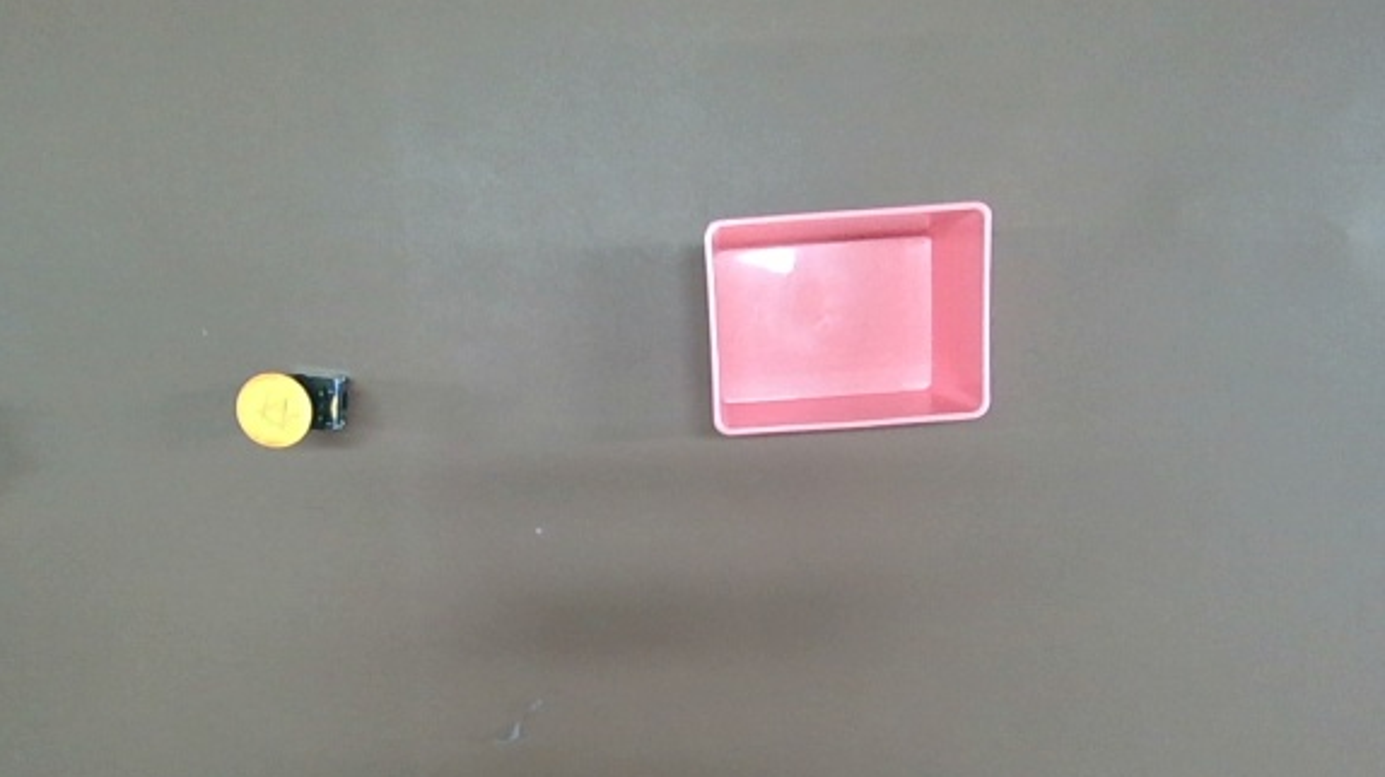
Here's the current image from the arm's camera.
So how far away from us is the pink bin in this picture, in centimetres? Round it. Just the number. 54
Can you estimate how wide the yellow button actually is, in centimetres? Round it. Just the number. 4
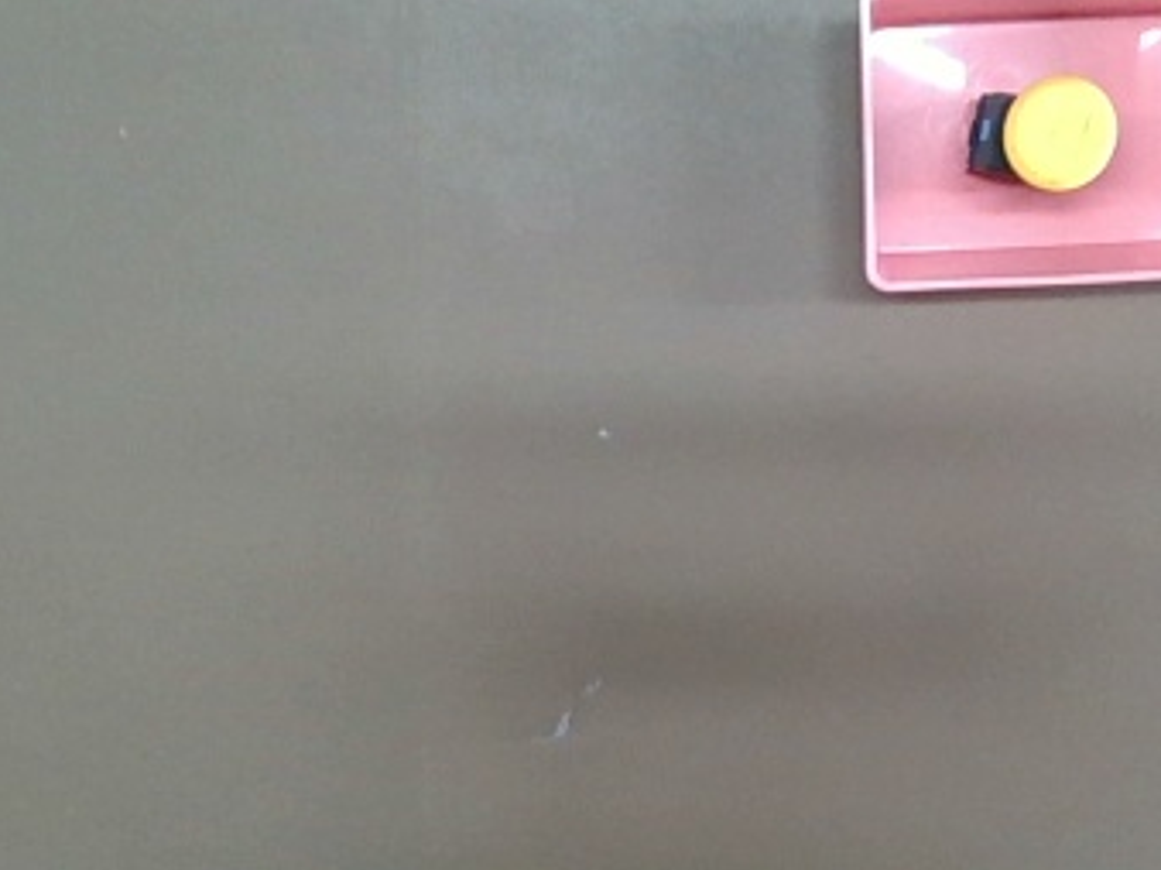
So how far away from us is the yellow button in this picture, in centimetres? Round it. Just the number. 46
